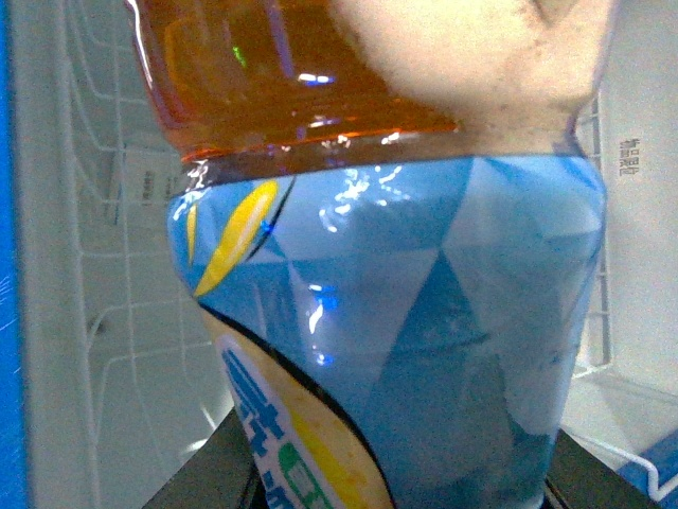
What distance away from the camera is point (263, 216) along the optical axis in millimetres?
66

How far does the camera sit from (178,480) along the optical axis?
62 millimetres

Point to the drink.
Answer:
(403, 318)
